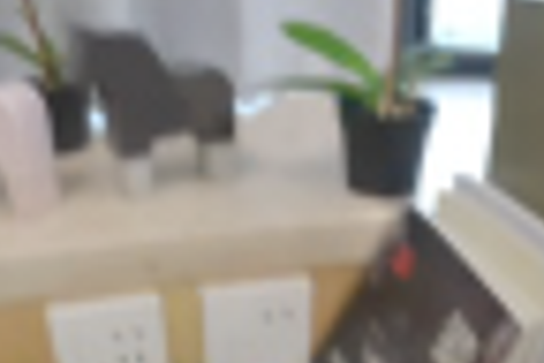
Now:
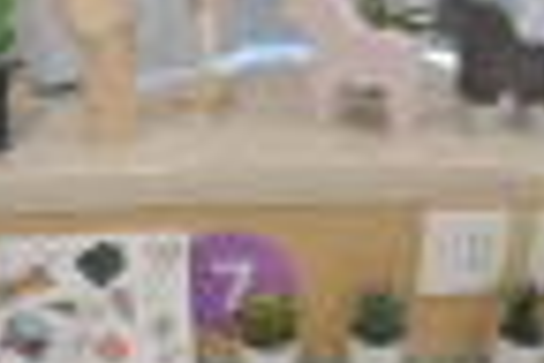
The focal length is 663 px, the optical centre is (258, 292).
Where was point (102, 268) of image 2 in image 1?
out of view
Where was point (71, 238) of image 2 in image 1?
out of view
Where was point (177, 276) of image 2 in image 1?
out of view
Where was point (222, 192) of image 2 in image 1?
out of view
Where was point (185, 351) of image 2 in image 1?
out of view
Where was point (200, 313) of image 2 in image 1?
out of view
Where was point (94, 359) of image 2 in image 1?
out of view
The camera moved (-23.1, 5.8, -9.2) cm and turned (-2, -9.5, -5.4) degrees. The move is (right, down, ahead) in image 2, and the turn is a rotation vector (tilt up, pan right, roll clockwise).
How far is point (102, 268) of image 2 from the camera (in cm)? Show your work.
Match in image 1: out of view, so can't triangulate
Depth ~ 61.8 cm
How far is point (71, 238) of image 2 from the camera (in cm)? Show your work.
Match in image 1: out of view, so can't triangulate
Depth ~ 60.5 cm
